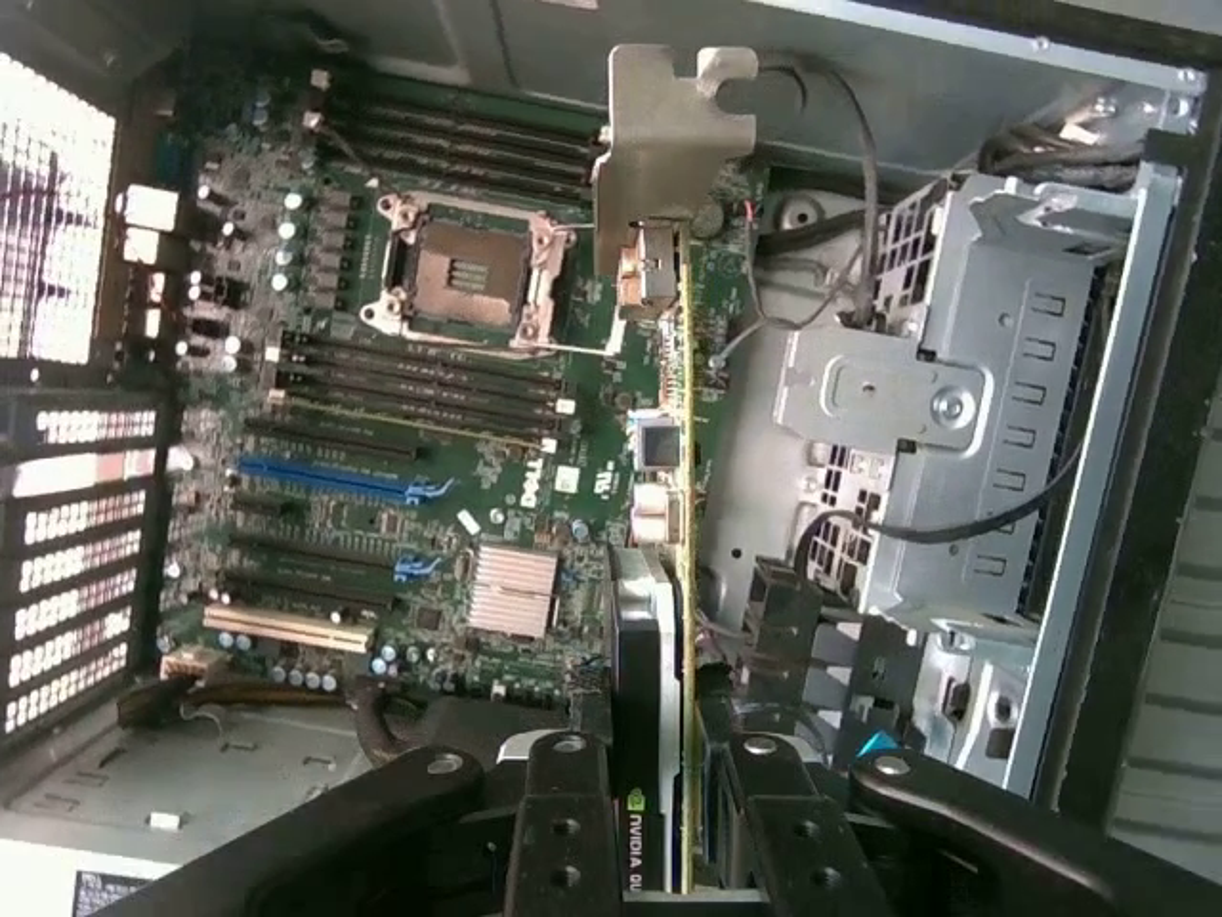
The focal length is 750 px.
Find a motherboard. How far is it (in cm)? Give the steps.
Location: (430, 415)
Endpoints: (371, 674), (460, 90)
Size in pixels = √((460 - 371)² + (674 - 90)²) = 591 px
Real size ≈ 30.6 cm
Depth = focal length · real size / size in pixels = 750 · 30.6 / 591 = 38.8 cm
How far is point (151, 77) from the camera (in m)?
0.347
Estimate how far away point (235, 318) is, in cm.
38.7
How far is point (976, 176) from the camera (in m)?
0.314
